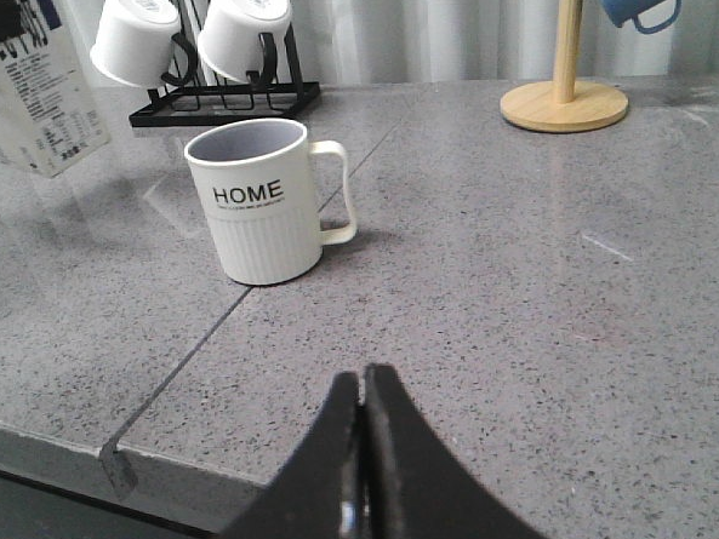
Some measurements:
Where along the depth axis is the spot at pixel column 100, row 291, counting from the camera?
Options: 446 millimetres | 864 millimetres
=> 446 millimetres
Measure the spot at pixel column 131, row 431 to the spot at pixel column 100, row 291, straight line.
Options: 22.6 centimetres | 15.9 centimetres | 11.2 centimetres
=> 15.9 centimetres
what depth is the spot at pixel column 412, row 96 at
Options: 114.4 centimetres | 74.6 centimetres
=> 74.6 centimetres
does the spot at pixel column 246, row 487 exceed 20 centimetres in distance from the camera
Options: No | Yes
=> Yes
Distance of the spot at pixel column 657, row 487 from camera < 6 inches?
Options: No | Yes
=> No
